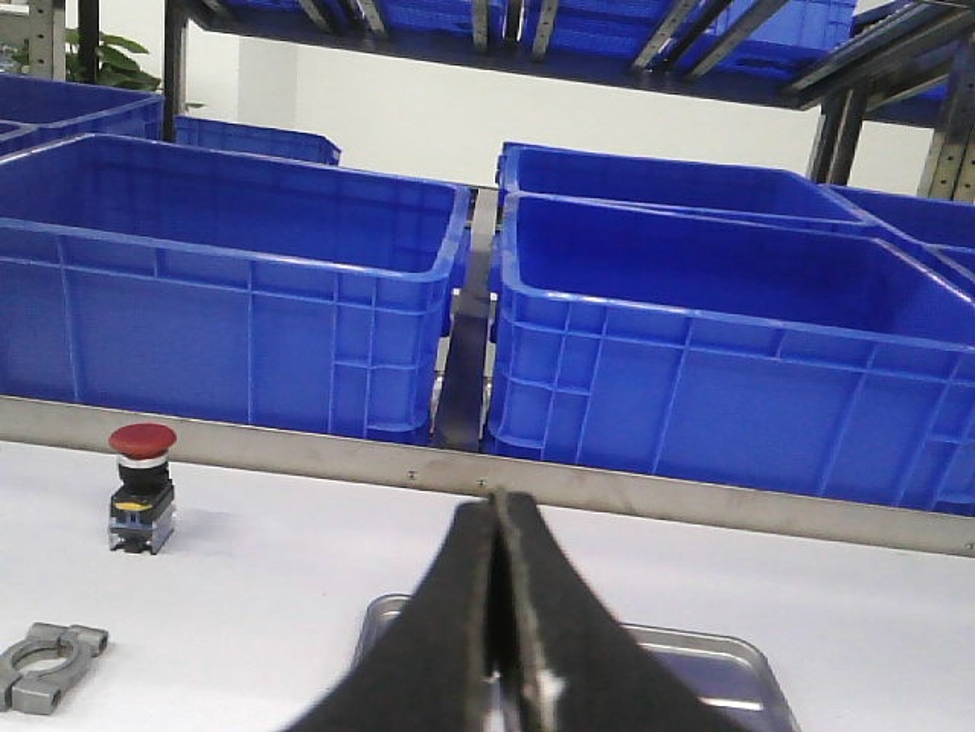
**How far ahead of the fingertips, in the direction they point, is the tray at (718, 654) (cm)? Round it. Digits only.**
26

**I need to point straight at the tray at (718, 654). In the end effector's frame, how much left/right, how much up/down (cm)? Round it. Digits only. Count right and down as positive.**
13, 25

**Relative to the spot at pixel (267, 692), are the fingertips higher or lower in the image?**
higher

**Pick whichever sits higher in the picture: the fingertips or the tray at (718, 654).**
the fingertips

